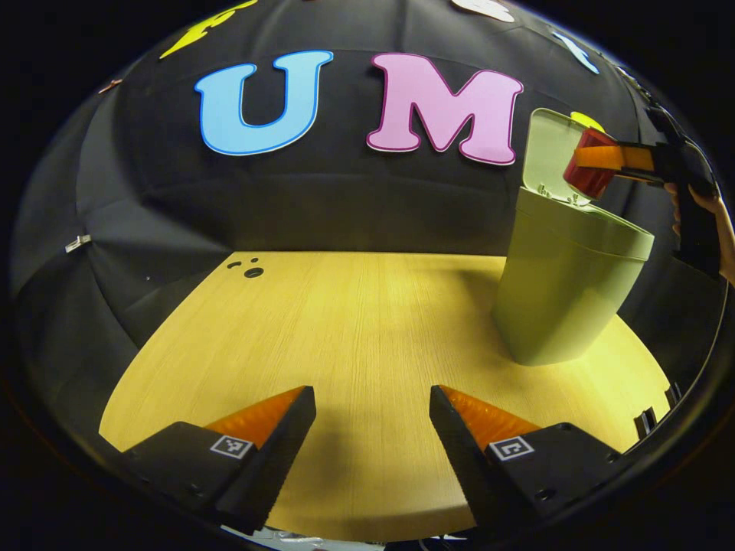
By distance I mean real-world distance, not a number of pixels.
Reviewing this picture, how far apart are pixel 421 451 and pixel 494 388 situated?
6.27 inches

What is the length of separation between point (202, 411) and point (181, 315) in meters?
0.293

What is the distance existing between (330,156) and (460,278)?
0.466 metres

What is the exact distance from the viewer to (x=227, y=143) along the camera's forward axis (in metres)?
0.436

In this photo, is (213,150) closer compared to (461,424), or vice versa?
(461,424)

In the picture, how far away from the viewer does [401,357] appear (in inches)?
14.64

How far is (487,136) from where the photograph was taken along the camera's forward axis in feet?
1.432

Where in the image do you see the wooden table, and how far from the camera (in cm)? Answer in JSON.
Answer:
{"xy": [344, 321], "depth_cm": 45.3}

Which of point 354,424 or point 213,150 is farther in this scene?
point 213,150

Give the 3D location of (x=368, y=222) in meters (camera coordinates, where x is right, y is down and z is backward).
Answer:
(0.003, -0.154, -0.612)

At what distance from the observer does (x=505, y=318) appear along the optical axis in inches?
15.84

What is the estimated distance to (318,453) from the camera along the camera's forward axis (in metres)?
0.214

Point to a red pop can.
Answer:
(586, 180)

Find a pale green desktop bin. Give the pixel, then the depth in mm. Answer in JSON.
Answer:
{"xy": [566, 291], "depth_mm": 243}

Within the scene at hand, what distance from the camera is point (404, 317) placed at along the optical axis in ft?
1.526

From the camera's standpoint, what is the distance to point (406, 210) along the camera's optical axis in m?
0.585

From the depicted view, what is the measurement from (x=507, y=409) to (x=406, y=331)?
23.7 cm

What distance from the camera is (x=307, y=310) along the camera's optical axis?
47.9cm

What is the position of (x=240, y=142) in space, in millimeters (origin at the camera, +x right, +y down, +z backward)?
(-299, -358, -442)

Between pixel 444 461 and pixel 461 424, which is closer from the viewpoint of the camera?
pixel 461 424
